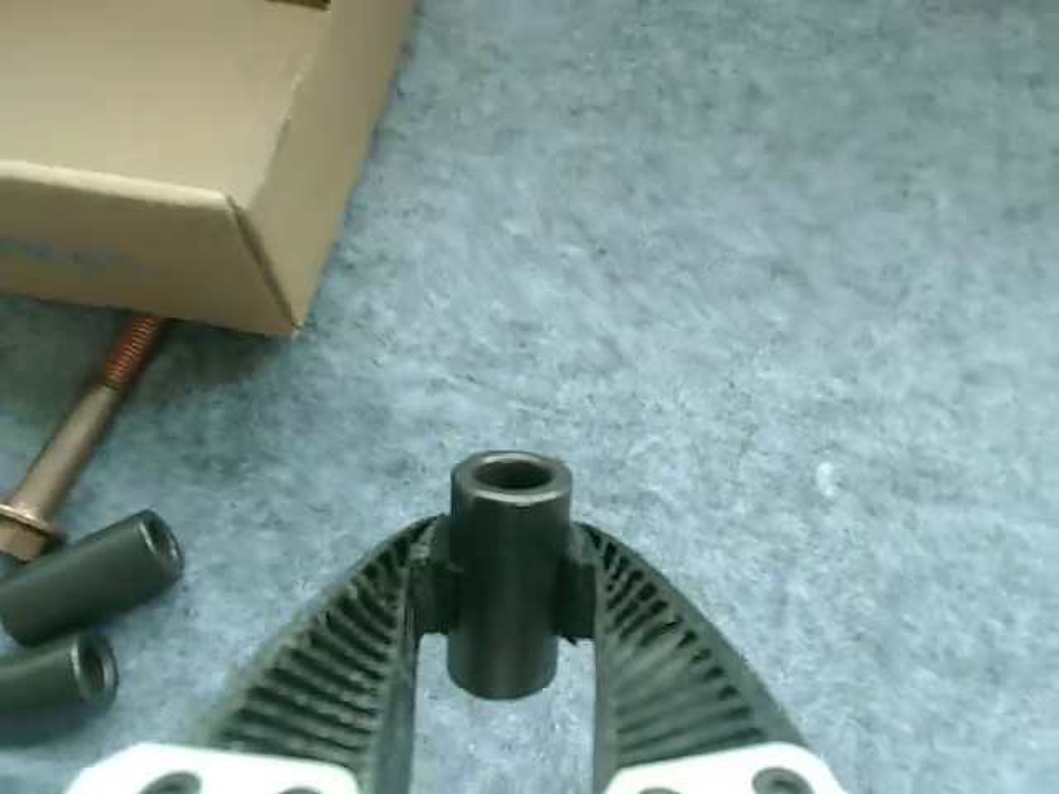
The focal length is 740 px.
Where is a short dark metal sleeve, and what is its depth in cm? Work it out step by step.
Location: (508, 520)
Opposite edges: (502, 699), (511, 452)
Size in the image = √((511 − 502)² + (699 − 452)²) = 247 px
Real size ≈ 3.8 cm
Distance from the camera = focal length × real size ÷ size in the image = 740 × 3.8 ÷ 247 = 11.4 cm
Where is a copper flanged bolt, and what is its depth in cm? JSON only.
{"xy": [27, 511], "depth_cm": 17.0}
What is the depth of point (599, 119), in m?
0.243
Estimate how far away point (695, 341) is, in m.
0.212
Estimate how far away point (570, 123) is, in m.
0.241
